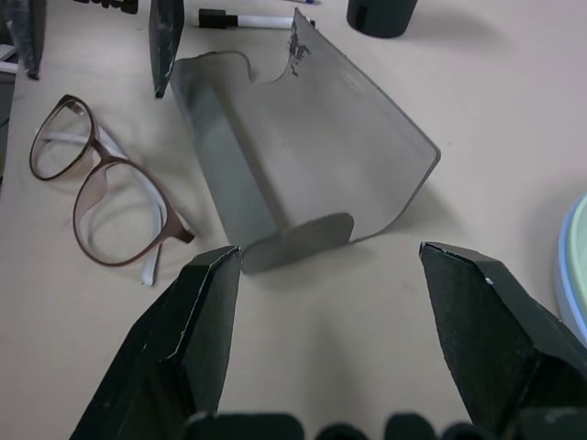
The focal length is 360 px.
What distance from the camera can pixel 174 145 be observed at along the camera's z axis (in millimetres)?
214

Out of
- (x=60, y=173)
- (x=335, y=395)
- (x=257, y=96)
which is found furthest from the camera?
(x=257, y=96)

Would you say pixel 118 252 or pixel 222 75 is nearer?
pixel 118 252

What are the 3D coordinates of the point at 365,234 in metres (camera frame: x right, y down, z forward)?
(0.038, 0.007, 0.180)

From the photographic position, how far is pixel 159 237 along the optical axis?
168 millimetres

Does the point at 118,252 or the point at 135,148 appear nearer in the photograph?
the point at 118,252

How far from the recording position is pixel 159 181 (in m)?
0.195

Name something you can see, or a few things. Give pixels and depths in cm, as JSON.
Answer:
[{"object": "white marker", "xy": [252, 18], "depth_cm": 31.5}]

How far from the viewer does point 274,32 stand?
12.41 inches

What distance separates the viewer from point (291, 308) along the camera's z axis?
15.7cm

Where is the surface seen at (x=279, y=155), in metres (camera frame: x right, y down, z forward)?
(-0.005, -0.038, 0.213)

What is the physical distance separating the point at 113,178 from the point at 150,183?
0.029 m

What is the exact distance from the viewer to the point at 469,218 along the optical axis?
0.197 metres

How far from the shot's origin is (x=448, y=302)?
0.086m

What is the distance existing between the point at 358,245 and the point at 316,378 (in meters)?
0.067

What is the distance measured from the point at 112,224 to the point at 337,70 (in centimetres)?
14.4

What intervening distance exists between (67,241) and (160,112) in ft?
0.343

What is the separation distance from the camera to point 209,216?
7.22 inches
